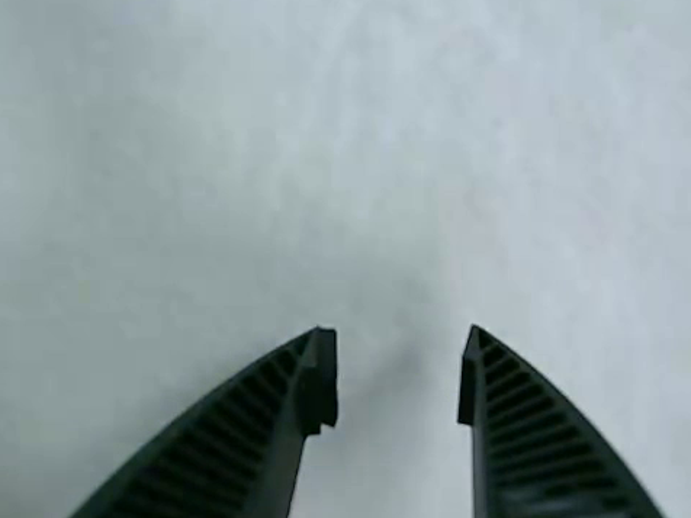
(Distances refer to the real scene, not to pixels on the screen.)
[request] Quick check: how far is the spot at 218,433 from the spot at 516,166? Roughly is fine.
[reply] 3 inches
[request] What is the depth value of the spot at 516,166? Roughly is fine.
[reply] 5 inches
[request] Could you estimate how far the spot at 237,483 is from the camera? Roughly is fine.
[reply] 4 inches
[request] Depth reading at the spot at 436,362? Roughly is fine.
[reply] 6 inches
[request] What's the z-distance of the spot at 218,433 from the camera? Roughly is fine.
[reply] 4 inches
